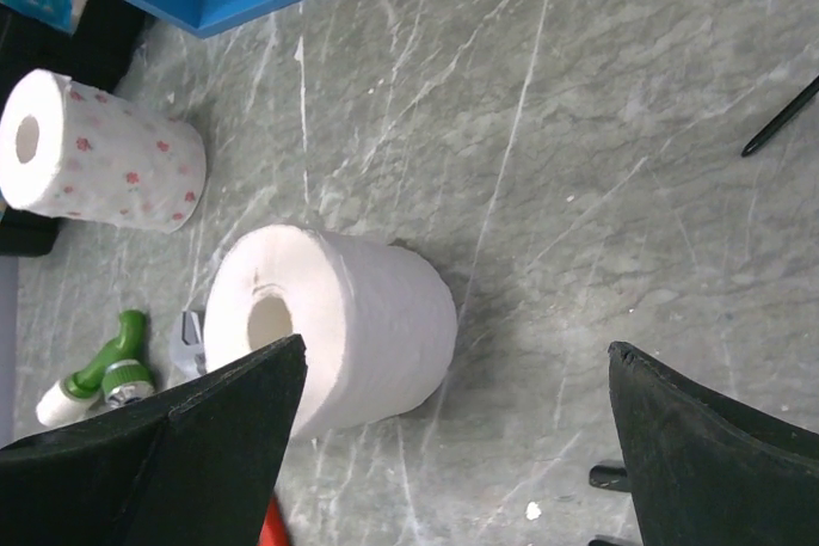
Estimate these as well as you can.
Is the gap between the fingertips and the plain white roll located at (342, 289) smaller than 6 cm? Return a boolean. False
